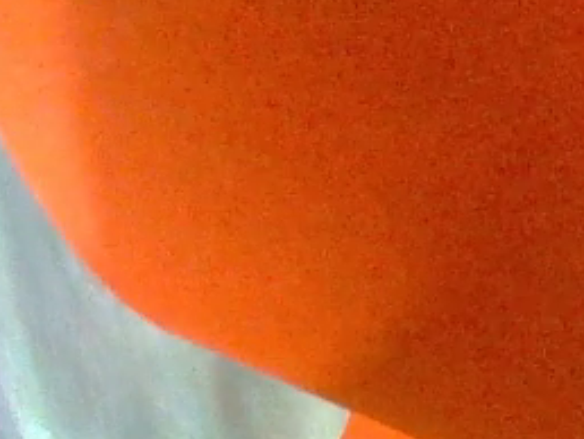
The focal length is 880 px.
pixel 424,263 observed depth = 7.1 cm.
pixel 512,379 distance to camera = 7.1 cm.
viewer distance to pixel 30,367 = 33.8 cm.
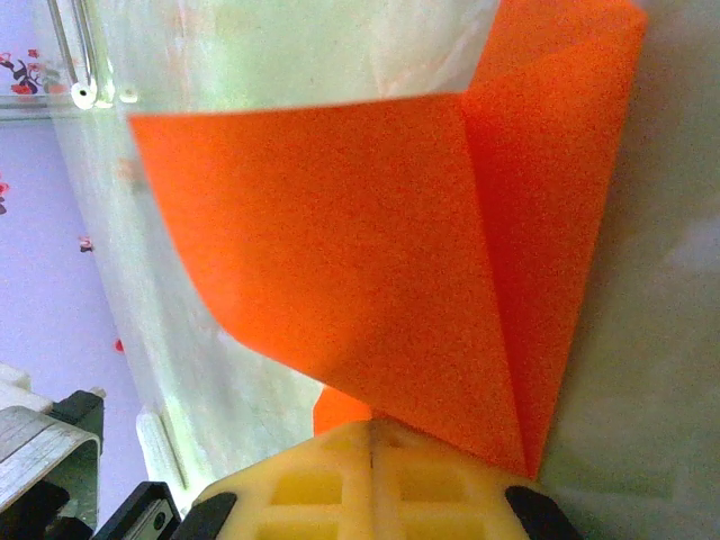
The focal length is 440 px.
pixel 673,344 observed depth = 4.6 cm.
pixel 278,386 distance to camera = 14.6 cm.
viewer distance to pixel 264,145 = 7.0 cm.
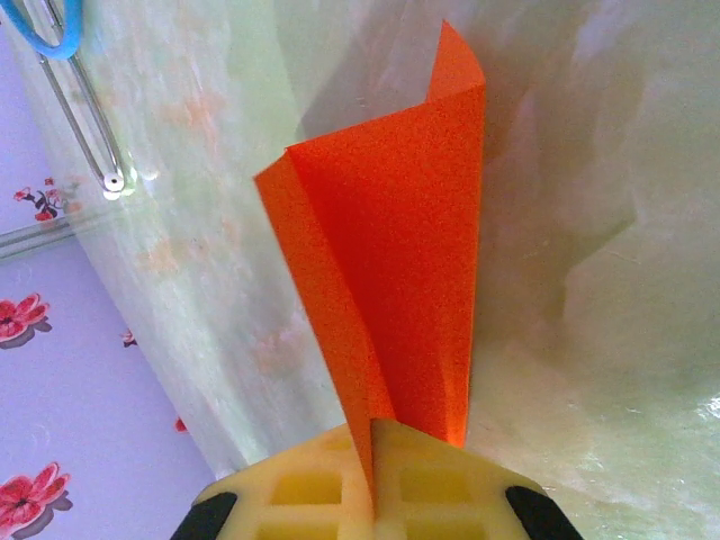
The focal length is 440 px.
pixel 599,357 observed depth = 8.9 cm.
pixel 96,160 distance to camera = 33.0 cm.
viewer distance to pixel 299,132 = 13.5 cm.
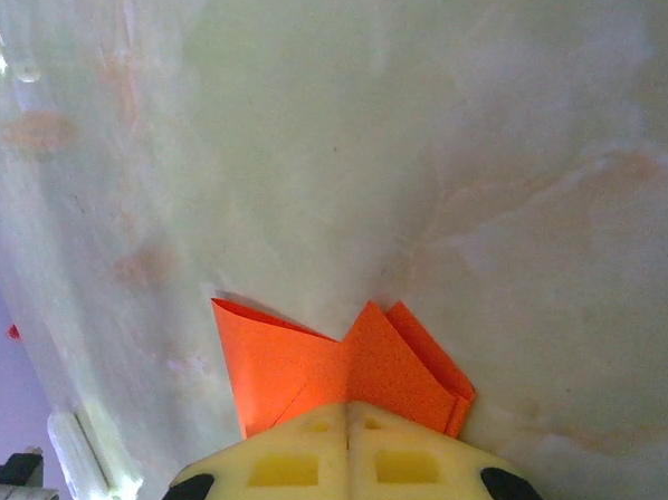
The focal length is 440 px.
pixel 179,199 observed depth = 12.2 cm.
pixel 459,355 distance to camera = 6.9 cm.
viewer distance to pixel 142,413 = 22.8 cm.
